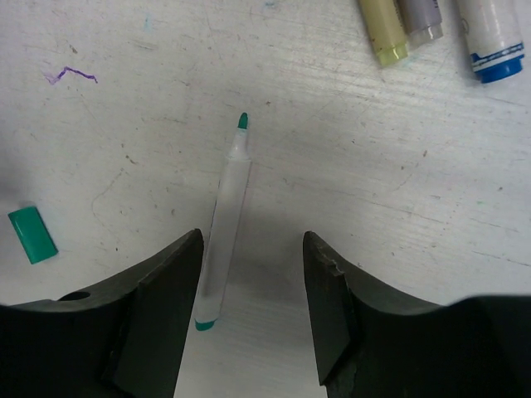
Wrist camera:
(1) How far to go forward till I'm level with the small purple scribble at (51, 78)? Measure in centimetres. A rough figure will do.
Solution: 7 cm
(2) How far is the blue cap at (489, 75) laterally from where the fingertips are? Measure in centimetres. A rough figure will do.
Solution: 9 cm right
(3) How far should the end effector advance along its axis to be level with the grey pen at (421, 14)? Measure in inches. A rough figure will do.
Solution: 2 in
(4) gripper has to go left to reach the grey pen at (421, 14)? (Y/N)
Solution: N
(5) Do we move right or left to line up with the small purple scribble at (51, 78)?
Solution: left
